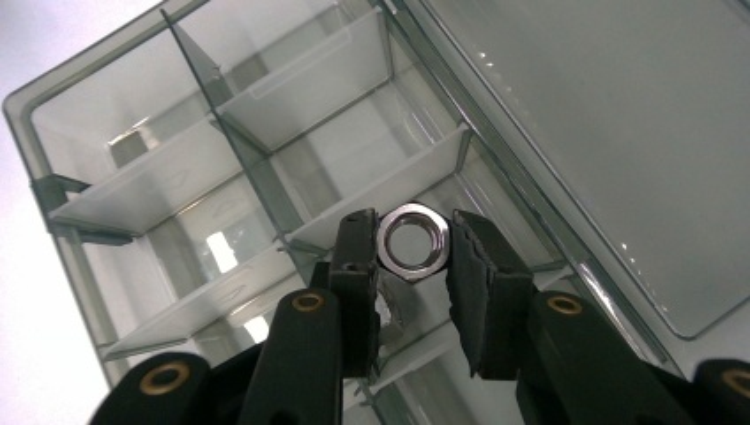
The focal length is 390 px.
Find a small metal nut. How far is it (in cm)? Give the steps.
Location: (414, 215)
Edges: (413, 204), (413, 282)
Apparent span = 282 - 204 = 78 px
Real span ≈ 1.9 cm
Distance from the camera = focal length × real span / apparent span = 390 × 1.9 / 78 = 9.5 cm
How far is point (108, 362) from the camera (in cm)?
11.1
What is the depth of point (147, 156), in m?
0.122
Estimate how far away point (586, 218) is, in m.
0.143
